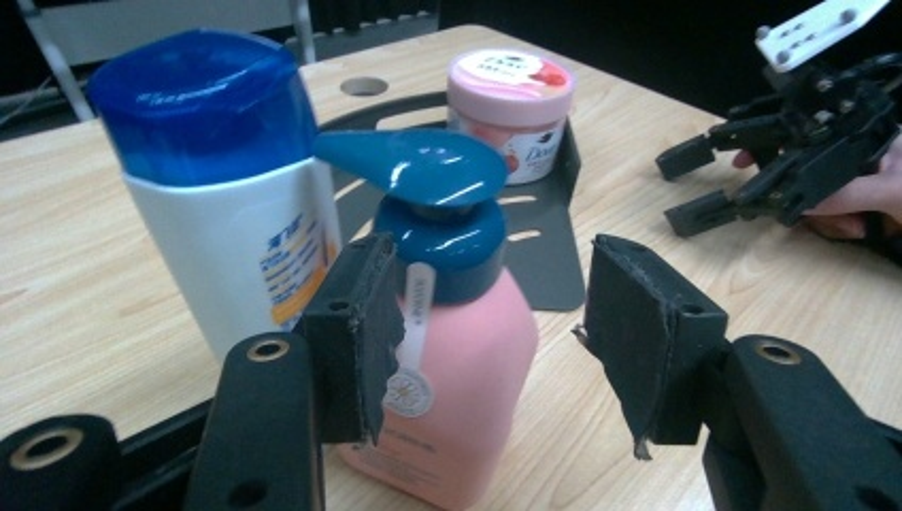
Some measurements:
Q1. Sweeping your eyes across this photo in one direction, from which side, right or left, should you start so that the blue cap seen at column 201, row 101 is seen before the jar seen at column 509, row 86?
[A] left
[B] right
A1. [A]

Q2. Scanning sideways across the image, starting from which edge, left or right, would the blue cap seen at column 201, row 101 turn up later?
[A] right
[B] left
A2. [A]

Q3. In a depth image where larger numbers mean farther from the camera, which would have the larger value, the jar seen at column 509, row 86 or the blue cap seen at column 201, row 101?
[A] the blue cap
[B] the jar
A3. [B]

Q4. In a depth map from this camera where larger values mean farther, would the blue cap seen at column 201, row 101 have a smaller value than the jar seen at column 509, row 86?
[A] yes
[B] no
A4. [A]

